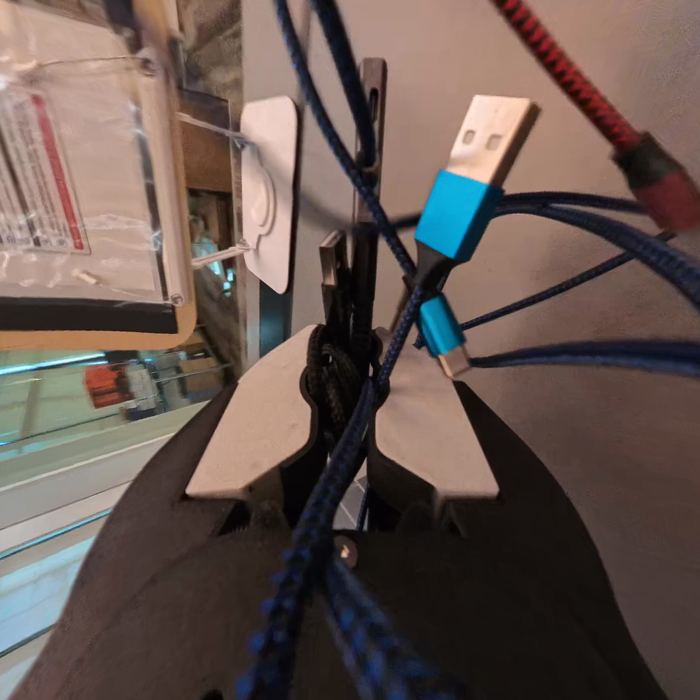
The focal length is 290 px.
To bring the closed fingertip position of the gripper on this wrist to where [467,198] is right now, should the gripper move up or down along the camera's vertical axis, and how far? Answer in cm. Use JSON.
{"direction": "up", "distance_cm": 2.4}

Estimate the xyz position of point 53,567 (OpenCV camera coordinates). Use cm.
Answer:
(-232.3, 170.0, 230.0)

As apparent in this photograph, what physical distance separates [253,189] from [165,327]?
232mm

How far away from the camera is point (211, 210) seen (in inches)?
100.42

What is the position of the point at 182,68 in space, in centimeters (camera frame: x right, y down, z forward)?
(-162.1, -272.7, 284.7)

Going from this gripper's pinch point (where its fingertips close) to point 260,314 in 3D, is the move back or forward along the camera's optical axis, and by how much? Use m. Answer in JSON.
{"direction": "forward", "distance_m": 0.370}

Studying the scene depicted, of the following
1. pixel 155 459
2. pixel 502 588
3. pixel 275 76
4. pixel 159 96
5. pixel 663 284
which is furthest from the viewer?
pixel 275 76

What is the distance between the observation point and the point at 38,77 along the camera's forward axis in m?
0.223

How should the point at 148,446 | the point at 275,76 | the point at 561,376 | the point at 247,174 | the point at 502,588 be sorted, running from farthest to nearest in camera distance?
the point at 148,446 > the point at 247,174 > the point at 275,76 > the point at 561,376 > the point at 502,588

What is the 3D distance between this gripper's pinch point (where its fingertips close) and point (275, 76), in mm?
370

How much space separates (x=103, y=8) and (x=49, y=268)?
0.712 feet

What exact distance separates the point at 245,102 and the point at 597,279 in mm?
482

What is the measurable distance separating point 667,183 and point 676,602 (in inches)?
7.86

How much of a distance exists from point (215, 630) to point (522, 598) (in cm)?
4.6

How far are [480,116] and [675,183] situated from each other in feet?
0.158

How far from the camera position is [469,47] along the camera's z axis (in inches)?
6.80

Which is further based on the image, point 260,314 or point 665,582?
point 260,314

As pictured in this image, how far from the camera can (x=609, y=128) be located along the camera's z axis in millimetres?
68

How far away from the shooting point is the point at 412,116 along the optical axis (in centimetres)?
21.0

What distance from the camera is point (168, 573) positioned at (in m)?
0.048

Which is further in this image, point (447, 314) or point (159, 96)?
point (159, 96)

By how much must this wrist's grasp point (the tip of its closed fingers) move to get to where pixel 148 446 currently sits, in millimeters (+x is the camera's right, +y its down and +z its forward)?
(-1929, 933, 2669)

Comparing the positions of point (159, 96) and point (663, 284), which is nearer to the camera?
point (663, 284)

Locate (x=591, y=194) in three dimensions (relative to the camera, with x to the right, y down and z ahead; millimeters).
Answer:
(116, -74, 141)

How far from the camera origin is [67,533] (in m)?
2.500

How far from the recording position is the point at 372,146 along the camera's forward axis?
83 mm

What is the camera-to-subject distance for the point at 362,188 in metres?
0.088
